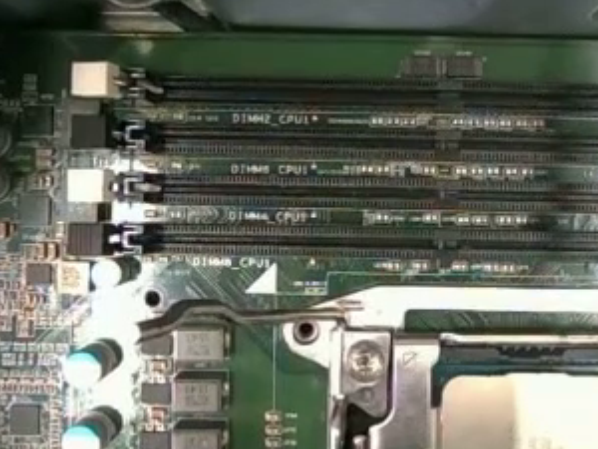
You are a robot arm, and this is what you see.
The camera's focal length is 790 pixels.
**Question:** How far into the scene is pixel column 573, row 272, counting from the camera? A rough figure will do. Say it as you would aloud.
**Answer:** Seven inches.

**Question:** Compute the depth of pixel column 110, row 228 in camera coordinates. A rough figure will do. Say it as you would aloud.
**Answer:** Six inches.

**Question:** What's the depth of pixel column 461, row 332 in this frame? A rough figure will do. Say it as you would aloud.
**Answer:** Seven inches.

